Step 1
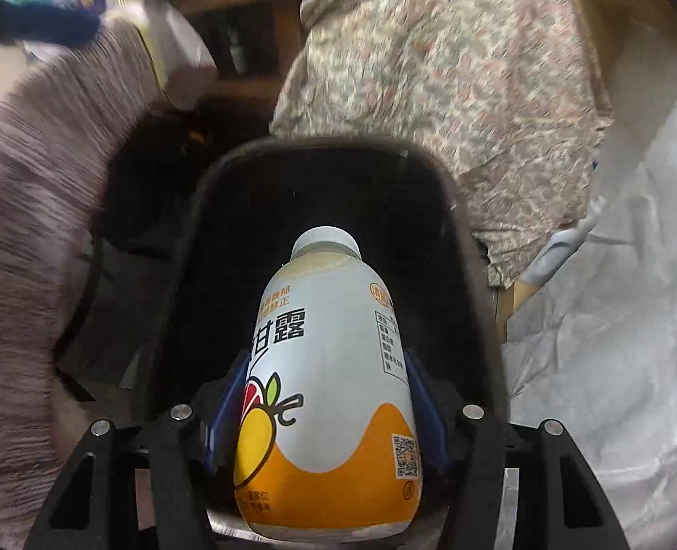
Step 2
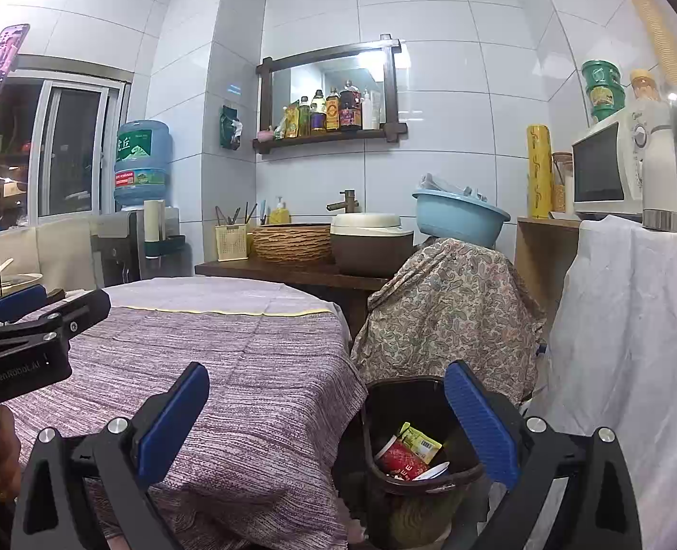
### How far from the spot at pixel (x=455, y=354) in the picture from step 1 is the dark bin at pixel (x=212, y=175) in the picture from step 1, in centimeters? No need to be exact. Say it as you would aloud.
Twenty-three centimetres.

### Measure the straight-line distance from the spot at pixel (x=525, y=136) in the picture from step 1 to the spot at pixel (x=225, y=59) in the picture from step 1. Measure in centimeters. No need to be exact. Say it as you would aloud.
Eighty centimetres.

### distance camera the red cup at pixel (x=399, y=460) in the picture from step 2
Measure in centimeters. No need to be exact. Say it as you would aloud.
Fifty-four centimetres.

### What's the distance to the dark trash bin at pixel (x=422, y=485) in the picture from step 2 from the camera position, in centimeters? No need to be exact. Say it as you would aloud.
Thirty-two centimetres.

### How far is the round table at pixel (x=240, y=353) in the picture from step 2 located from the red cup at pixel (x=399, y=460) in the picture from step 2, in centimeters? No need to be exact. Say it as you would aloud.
Forty-three centimetres.

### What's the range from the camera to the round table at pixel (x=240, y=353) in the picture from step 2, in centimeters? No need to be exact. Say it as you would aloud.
Thirty-nine centimetres.

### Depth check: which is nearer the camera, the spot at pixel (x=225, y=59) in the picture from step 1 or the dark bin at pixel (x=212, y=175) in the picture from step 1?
The dark bin at pixel (x=212, y=175) in the picture from step 1.

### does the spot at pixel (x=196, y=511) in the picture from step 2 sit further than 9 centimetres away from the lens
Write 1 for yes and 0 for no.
1

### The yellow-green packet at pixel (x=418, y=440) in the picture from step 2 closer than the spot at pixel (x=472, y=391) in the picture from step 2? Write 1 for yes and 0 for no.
0

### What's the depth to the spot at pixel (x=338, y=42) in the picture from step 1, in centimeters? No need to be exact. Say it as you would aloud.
Thirty-six centimetres.

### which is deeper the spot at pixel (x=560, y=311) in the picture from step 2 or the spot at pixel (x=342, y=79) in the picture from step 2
The spot at pixel (x=342, y=79) in the picture from step 2.

